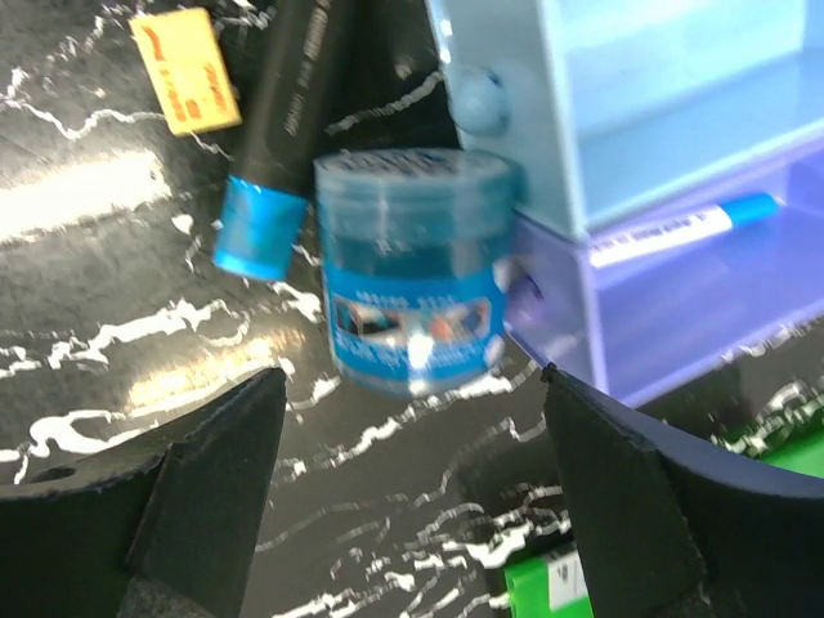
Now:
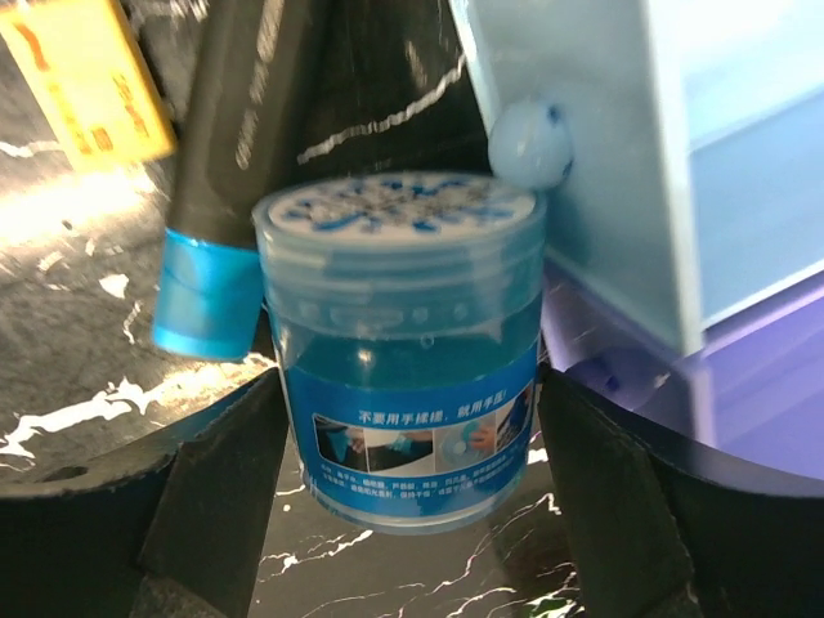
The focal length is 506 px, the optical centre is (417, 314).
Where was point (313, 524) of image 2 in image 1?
[319, 434]
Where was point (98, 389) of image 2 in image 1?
[161, 306]
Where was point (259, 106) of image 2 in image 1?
[305, 90]
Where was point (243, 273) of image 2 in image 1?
[285, 213]
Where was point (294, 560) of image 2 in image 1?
[302, 467]
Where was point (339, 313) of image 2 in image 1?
[367, 226]
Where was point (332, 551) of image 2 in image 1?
[334, 461]
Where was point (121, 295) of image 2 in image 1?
[187, 231]
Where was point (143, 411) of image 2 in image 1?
[195, 328]
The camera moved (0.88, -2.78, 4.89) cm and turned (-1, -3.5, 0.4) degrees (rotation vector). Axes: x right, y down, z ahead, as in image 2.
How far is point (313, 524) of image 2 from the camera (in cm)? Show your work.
In image 1: (319, 434)
Lens distortion: small
Corrected for the turn = (319, 434) rotated by (1, 3.5, -0.4) degrees = (352, 424)
Parallax in y = 424 - 524 = -100 px
Pixels from centre = 424 - 314 = 110 px
Depth = (focal length * move down - pixels from centre * move ahead) / parallax = (506 * (-2.78) - 110 * 4.89) / (-100) = (-1406.68 - 537.9) / (-100) = -1944.58 / (-100) = 19.4 cm
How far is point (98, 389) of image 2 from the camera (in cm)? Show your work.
In image 1: (161, 306)
Lens distortion: small
Corrected for the turn = (161, 306) rotated by (1, 3.5, -0.4) degrees = (199, 299)
Parallax in x = 199 - 98 = 101 px
Pixels from centre = 199 - 417 = -218 px
Depth = (focal length * move right - pixels from centre * move ahead) / parallax = (506 * 0.88 - (-218) * 4.89) / 101 = (445.28 - (-1066.02)) / 101 = 1511.3 / 101 = 15.0 cm
